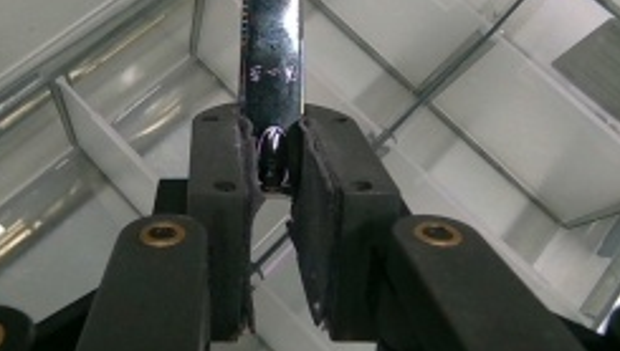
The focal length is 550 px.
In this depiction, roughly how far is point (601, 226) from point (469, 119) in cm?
4.9

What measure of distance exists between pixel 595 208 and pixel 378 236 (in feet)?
0.437

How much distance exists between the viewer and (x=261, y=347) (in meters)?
0.153

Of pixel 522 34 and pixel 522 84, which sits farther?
pixel 522 34

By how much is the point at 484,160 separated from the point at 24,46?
15.1 centimetres

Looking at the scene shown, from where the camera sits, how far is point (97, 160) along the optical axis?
0.150 m

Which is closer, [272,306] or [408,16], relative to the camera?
[272,306]

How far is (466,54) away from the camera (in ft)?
0.533

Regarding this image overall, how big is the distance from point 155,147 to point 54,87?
0.045m

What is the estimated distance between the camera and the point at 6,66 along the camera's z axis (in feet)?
0.474

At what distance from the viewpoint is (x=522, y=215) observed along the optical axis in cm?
19.0

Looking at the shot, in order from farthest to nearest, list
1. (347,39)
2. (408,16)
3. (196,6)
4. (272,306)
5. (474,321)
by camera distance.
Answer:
(347,39)
(408,16)
(196,6)
(272,306)
(474,321)

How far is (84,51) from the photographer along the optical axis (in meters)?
0.124

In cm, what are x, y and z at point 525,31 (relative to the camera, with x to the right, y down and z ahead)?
(7.6, -5.2, 20.7)

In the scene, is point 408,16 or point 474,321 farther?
point 408,16

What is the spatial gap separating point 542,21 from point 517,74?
5.1 cm

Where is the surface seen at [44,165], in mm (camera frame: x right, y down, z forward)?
(-77, -3, 151)

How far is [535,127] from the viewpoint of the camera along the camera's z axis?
17.1 cm

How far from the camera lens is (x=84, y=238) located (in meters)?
0.149

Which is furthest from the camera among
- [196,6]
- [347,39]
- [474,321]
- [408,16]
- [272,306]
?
[347,39]

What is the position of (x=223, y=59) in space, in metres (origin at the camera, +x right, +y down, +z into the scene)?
(-0.027, -0.036, 0.165)

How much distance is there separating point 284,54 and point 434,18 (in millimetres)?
71

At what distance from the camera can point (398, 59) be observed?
0.619 feet
